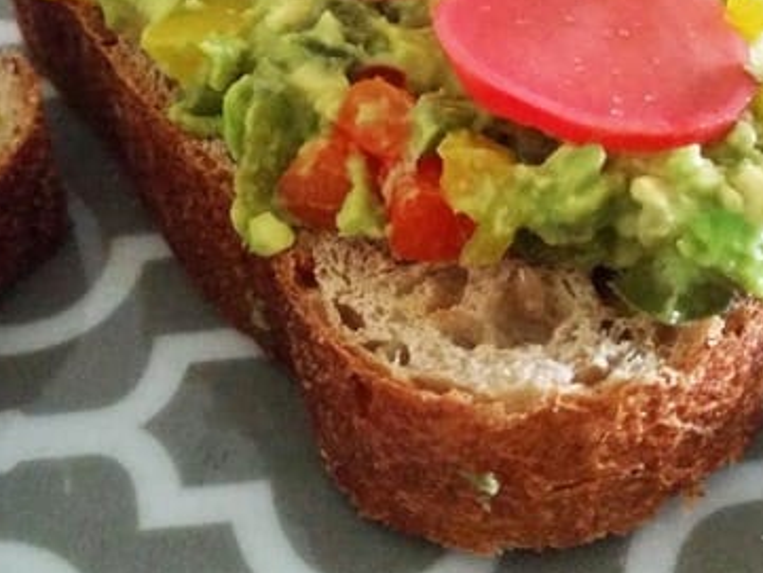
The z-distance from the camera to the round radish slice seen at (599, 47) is 0.286 m.
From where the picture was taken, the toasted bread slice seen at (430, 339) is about 0.292 m away.
